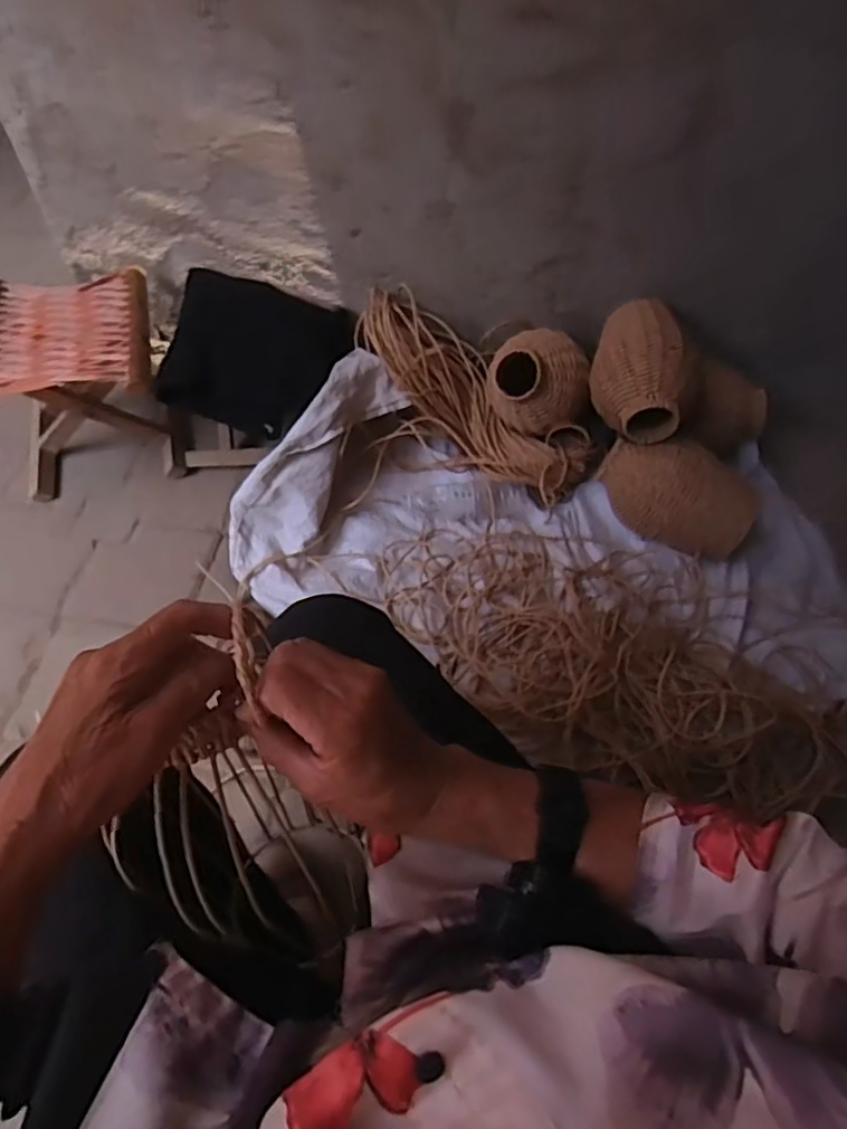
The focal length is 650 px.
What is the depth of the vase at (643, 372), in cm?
110.4
